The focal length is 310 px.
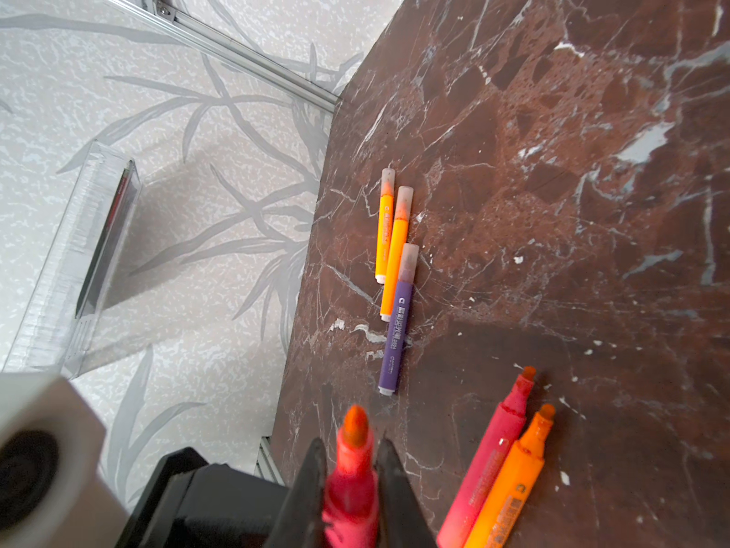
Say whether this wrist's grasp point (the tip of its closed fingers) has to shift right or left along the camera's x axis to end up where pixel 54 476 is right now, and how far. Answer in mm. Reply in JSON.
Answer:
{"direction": "left", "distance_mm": 73}

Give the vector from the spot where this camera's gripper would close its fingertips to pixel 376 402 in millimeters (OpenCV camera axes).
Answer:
(17, 68, 214)

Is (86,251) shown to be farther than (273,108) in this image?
No

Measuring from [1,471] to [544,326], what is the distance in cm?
21.8

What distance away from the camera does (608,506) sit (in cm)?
14.1

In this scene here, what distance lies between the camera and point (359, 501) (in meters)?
0.067

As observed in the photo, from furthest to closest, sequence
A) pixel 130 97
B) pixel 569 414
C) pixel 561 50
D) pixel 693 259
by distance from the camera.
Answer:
pixel 130 97
pixel 561 50
pixel 569 414
pixel 693 259

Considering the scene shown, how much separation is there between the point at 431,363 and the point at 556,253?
0.390ft

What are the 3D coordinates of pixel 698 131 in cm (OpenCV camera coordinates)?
(14.6, -5.8, 14.5)

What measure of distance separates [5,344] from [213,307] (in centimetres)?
30.7

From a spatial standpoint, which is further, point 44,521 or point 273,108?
point 273,108

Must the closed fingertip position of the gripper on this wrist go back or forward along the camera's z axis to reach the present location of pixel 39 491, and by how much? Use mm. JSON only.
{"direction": "back", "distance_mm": 23}

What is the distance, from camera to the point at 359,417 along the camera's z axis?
89 mm

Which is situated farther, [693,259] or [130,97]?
[130,97]

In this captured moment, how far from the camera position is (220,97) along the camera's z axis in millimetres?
640

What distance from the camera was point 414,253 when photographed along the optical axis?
29.7 centimetres

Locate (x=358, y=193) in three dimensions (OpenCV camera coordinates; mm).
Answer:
(-12, -113, 469)

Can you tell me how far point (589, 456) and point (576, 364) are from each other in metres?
0.039

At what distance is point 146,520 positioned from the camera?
10.9cm

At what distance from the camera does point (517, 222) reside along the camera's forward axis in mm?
214

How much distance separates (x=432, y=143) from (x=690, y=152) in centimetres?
20.8

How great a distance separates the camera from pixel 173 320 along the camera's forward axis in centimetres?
57.0

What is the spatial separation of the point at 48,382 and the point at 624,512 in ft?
0.692

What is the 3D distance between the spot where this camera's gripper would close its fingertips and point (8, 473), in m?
0.079

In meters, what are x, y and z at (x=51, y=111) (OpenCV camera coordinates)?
(-0.545, -0.264, 0.503)

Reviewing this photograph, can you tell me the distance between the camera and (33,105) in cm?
49.2

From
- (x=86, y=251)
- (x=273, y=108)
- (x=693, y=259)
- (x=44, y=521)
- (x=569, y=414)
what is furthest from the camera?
(x=273, y=108)
